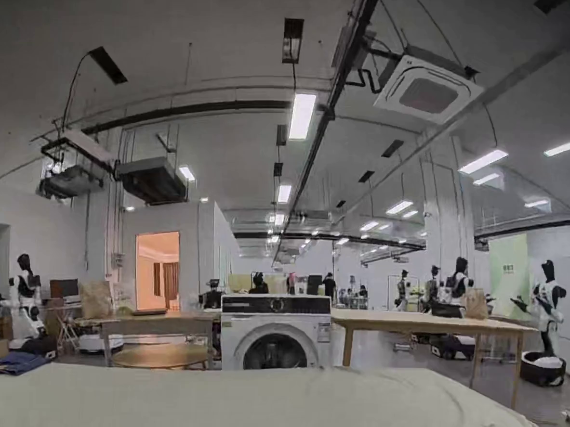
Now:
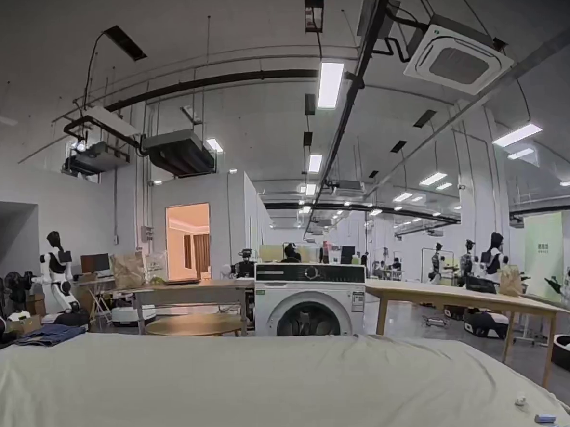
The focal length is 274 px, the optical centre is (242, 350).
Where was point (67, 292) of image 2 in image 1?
[35, 317]
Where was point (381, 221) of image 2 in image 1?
[348, 249]
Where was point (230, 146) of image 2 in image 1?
[202, 175]
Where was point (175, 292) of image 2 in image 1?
[142, 323]
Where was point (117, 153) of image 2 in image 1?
[91, 178]
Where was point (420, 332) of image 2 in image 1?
[387, 360]
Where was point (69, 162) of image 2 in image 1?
[44, 184]
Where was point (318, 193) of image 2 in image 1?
[286, 222]
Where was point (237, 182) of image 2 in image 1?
[208, 211]
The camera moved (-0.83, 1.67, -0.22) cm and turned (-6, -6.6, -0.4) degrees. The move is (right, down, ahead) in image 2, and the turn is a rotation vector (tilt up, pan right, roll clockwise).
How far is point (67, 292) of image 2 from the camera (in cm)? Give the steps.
In image 1: (35, 317)
Lens distortion: too large to triangulate
Depth by eye ≈ 338.0 cm
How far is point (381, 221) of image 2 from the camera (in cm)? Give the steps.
In image 1: (348, 249)
Lens distortion: too large to triangulate
Depth by eye ≈ 671.4 cm
